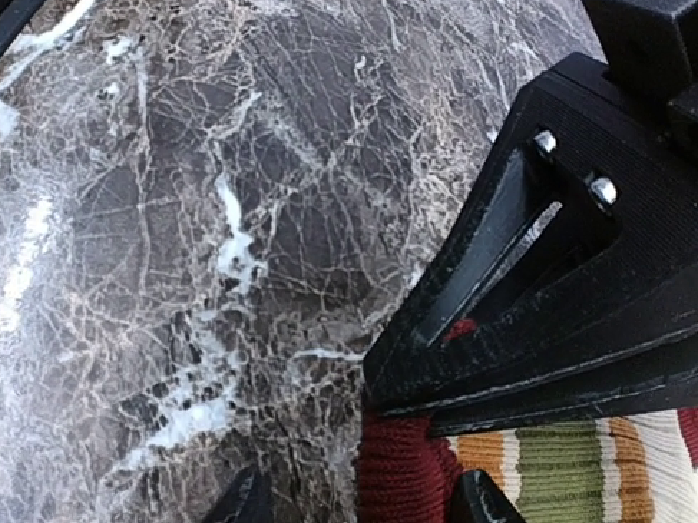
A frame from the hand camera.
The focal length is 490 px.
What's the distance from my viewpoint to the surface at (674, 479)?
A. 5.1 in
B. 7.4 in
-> A. 5.1 in
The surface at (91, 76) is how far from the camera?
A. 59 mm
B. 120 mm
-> B. 120 mm
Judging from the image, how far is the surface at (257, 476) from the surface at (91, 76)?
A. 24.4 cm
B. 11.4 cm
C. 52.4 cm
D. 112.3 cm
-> B. 11.4 cm
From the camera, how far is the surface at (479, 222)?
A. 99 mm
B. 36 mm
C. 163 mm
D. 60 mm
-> A. 99 mm
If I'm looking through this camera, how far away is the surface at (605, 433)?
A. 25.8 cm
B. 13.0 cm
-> B. 13.0 cm
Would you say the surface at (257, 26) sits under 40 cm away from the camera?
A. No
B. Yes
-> B. Yes
